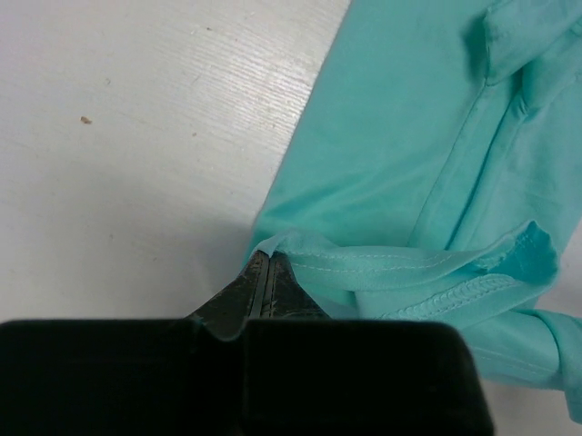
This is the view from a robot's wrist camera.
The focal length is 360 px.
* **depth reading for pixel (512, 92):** 10.2 in
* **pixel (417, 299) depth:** 7.3 in
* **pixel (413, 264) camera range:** 7.3 in
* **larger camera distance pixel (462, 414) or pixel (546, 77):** pixel (546, 77)
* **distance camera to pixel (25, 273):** 9.7 in
